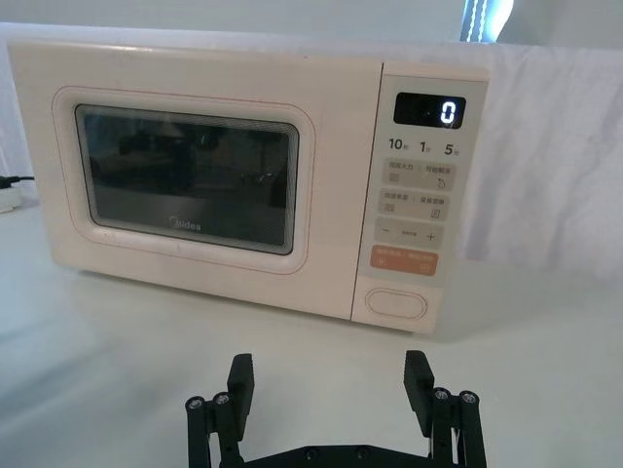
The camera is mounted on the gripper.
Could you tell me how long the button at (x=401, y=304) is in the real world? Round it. 6cm.
